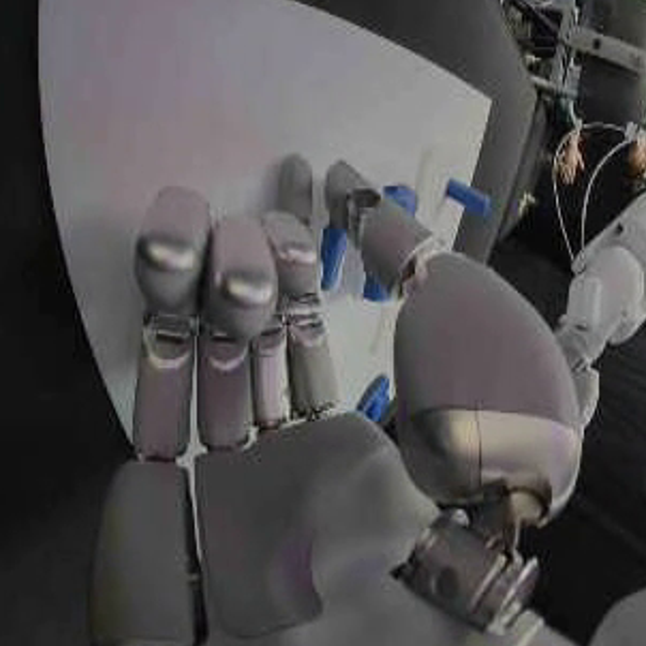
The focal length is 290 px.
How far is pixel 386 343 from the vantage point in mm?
317

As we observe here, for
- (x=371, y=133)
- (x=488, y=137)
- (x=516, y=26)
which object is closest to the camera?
(x=371, y=133)

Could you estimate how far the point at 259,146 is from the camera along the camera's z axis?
0.357ft

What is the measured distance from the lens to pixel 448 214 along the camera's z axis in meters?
0.29

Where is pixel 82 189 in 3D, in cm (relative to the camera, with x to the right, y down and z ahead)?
(-8.0, -3.0, 7.1)

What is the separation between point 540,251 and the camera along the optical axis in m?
2.41

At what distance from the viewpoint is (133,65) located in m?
0.06

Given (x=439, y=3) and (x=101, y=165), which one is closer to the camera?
(x=101, y=165)

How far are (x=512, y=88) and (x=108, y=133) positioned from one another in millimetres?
492

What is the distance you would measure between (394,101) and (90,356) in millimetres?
196

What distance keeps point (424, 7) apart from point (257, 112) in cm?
13.4

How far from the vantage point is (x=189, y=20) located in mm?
65

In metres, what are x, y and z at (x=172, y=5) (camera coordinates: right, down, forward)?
(-0.050, -0.077, 0.059)

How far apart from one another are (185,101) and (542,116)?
1722mm

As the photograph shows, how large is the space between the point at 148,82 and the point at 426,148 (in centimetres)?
19.8

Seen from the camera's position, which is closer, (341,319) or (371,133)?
(371,133)

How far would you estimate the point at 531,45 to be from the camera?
0.85m

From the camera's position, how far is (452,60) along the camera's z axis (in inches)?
6.89

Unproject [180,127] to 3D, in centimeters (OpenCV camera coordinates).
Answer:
(-5.1, -5.3, 8.4)

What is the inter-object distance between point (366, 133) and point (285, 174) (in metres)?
0.06

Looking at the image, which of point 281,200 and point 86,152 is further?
point 281,200

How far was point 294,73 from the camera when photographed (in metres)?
0.10

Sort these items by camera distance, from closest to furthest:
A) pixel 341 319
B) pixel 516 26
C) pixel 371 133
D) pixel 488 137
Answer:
pixel 371 133
pixel 341 319
pixel 488 137
pixel 516 26
